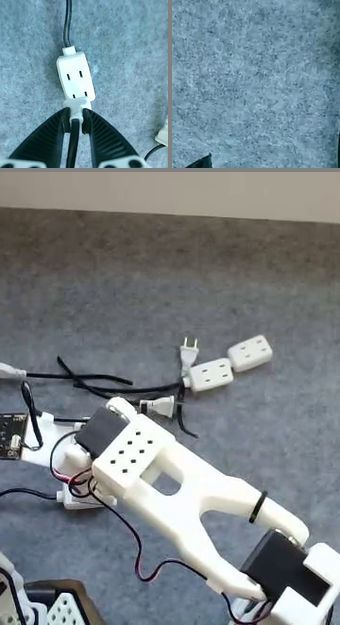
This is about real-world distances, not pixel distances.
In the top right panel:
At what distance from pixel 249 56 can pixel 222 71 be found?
0.01 meters

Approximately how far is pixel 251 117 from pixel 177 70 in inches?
1.69

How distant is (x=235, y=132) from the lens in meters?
0.17

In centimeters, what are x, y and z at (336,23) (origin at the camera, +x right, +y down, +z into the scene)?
(3.5, -2.6, 16.3)

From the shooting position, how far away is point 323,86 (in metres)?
0.17

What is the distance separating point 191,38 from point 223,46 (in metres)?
0.02

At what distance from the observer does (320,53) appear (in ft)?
0.54

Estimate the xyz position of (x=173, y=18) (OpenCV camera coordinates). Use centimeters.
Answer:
(-3.8, -3.1, 16.6)

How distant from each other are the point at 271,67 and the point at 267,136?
3.5cm

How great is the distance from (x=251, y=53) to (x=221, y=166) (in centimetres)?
6.1

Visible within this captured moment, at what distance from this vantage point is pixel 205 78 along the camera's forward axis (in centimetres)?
17.1

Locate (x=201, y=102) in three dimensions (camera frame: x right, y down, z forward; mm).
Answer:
(-27, 9, 173)

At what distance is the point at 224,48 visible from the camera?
167 mm

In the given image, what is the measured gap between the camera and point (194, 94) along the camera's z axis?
0.17 meters

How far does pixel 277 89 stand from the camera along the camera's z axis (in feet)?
0.56

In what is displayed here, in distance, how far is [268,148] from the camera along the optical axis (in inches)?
6.90

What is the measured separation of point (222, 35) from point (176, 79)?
32 millimetres

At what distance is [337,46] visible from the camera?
164 mm
